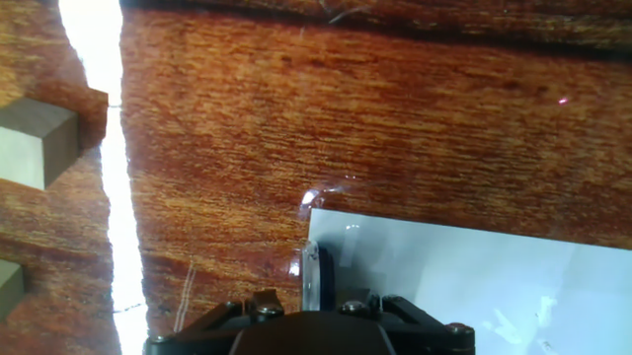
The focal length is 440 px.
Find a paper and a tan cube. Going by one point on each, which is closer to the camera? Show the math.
Paper: at (538, 291), depth ~ 26.7 cm
Tan cube: at (38, 124), depth ~ 21.4 cm
Compare the depths: 21.4 < 26.7
Closer to the camera: tan cube
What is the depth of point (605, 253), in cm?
24.9
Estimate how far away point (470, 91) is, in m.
0.210
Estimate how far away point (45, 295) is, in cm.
30.6
